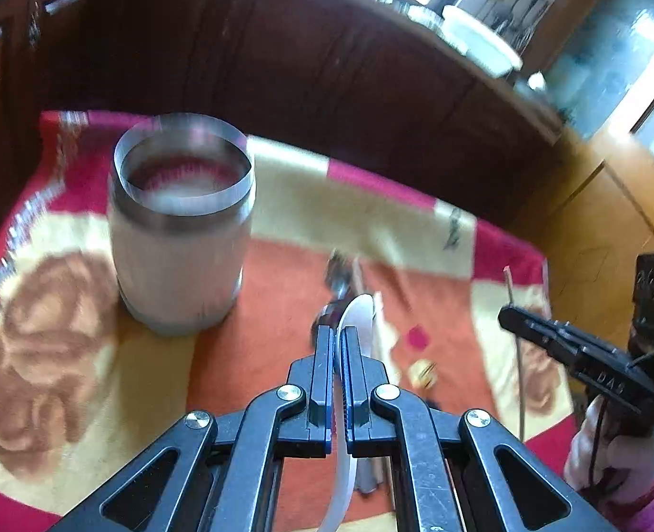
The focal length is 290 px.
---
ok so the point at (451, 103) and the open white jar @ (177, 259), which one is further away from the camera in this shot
the point at (451, 103)
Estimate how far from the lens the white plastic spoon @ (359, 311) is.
about 0.138 m
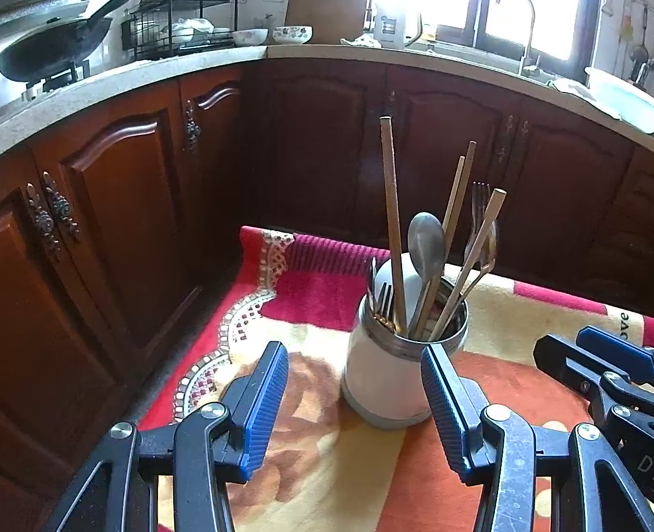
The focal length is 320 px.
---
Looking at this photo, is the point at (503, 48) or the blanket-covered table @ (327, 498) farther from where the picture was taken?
the point at (503, 48)
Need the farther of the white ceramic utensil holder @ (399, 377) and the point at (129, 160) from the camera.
the point at (129, 160)
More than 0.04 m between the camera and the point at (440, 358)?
yes
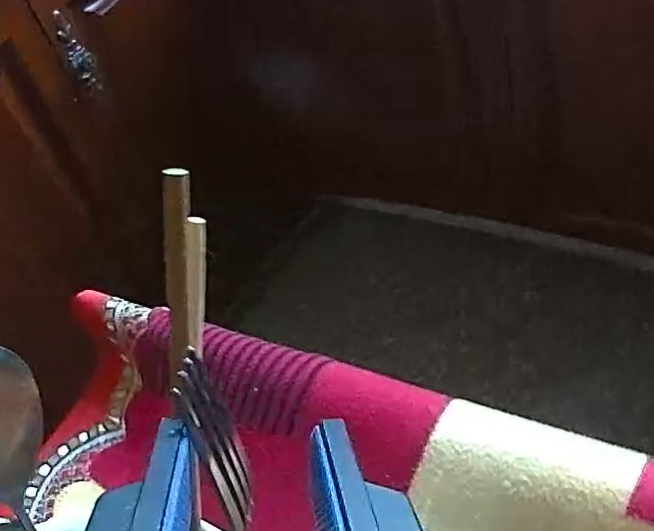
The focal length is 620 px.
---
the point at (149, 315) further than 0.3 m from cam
yes
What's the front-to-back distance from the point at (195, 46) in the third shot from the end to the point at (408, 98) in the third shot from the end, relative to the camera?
about 0.193 m
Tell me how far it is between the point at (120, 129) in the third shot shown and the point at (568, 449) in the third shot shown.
about 0.761 m
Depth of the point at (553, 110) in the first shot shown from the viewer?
about 0.767 m
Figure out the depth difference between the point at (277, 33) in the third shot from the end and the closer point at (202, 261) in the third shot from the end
about 0.501 m
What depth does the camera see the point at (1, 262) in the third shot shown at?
about 0.712 m
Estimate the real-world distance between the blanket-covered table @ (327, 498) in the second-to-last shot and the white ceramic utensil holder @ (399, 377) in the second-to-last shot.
about 0.128 m
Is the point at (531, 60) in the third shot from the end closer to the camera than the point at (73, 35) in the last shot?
no
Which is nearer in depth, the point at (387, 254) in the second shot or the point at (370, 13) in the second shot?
the point at (387, 254) in the second shot
